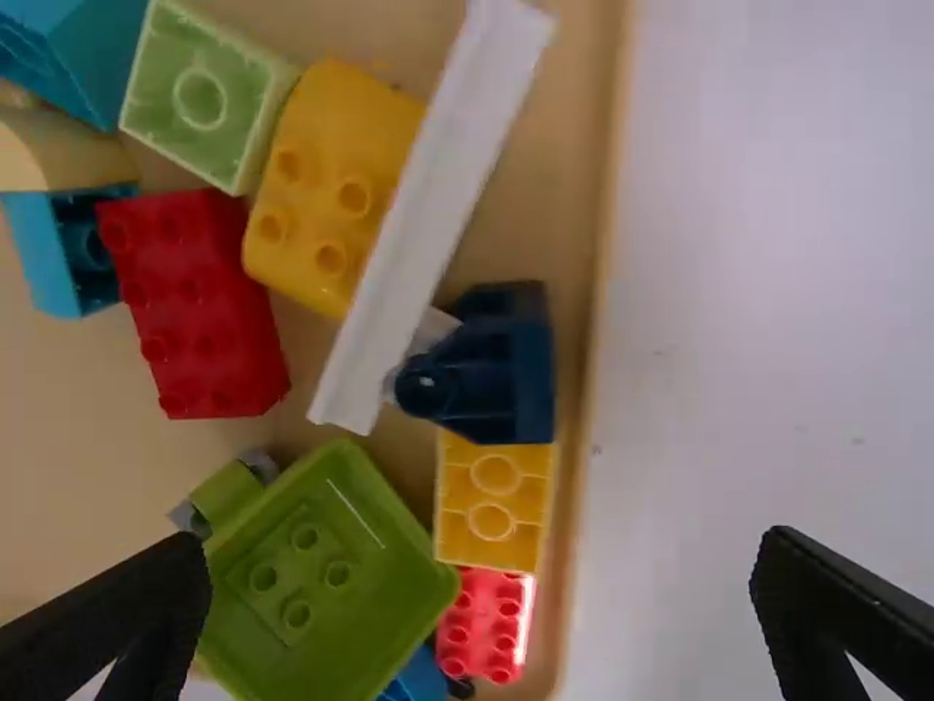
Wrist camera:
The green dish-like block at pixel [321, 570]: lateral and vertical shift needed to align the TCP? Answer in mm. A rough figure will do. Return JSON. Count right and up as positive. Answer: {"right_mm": -47, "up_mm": -58}
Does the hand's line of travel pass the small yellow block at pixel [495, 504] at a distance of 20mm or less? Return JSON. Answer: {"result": false}
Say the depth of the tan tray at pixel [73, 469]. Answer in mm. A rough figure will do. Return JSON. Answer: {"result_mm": 215}
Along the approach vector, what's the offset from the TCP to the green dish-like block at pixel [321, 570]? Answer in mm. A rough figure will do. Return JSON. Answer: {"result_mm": 53}
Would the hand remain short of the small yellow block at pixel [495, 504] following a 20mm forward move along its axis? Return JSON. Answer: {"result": true}
